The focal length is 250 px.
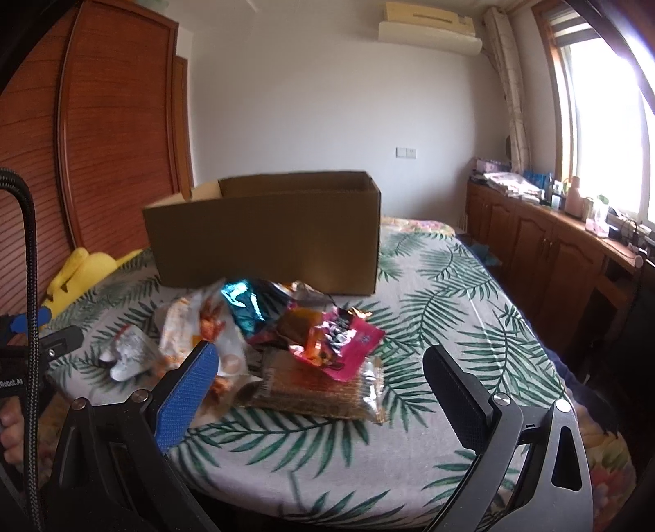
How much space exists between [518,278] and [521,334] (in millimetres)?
1399

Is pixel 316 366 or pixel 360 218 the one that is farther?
pixel 360 218

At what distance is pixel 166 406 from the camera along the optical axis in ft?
0.199

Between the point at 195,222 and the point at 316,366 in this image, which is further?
the point at 195,222

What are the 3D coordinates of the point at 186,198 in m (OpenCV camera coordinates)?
(-0.225, -0.122, 0.369)

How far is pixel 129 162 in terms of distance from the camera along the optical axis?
2.603 ft

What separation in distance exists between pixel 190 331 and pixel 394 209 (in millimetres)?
2097

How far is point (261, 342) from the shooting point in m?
0.211

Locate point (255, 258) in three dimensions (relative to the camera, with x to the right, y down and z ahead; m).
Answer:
(-0.075, -0.014, 0.280)

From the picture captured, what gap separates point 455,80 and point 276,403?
243.3 centimetres

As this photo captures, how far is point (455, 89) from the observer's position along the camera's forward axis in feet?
4.861

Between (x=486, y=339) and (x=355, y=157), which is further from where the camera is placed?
(x=355, y=157)

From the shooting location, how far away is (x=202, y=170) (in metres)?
2.054

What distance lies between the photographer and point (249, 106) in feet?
5.756

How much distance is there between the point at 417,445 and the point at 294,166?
6.983 feet

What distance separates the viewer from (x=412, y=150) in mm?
1809

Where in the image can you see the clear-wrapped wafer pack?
(324, 389)

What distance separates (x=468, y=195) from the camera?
1838mm
